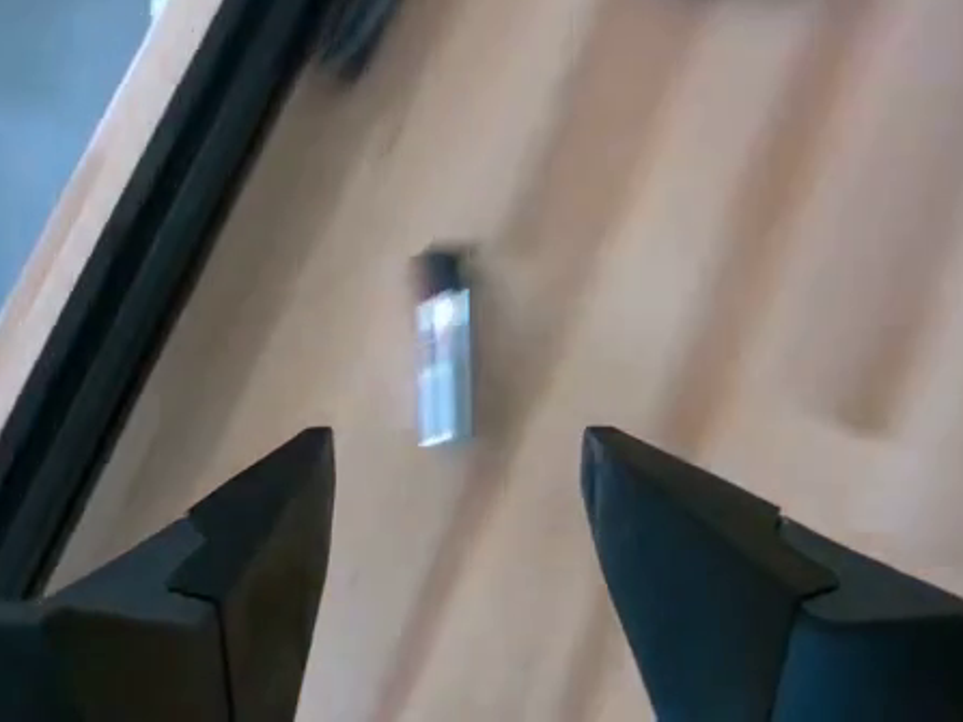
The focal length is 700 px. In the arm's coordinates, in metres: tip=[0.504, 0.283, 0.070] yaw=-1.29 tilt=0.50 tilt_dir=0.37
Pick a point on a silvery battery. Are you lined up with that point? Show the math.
Silvery battery: at (444, 369)
Spot straight below the gripper: (461, 456)
Offset right in the picture ≈ -0.004 m
Offset up in the picture ≈ 0.022 m
Picture right, in the arm's axes = (cos(yaw), sin(yaw)) = (cos(-1.29), sin(-1.29)) = (0.277, -0.961)
Picture up, in the arm's axes = (-sin(yaw), cos(yaw)) = (0.961, 0.277)
Move = offset right × picture right + offset up × picture up = -0.004 × (0.277, -0.961) + 0.022 × (0.961, 0.277) = (0.020, 0.010) m
Target = tip + move = (0.504, 0.283) + (0.020, 0.010) = (0.524, 0.293) m
Distance to move = √(0.020² + 0.010²) = 0.022 m
Lined up (within 0.02 m)? 0.022 ≥ 0.02, so no
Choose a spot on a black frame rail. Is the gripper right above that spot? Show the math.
Black frame rail: at (175, 270)
Spot straight below the gripper: (461, 456)
Offset right in the picture ≈ -0.069 m
Offset up in the picture ≈ 0.046 m
Picture right, in the arm's axes = (cos(yaw), sin(yaw)) = (cos(-1.29), sin(-1.29)) = (0.277, -0.961)
Picture up, in the arm's axes = (-sin(yaw), cos(yaw)) = (0.961, 0.277)
Move = offset right × picture right + offset up × picture up = -0.069 × (0.277, -0.961) + 0.046 × (0.961, 0.277) = (0.025, 0.079) m
Target = tip + move = (0.504, 0.283) + (0.025, 0.079) = (0.529, 0.362) m
Distance to move = √(0.025² + 0.079²) = 0.083 m
Lined up (within 0.02 m)? 0.083 ≥ 0.02, so no
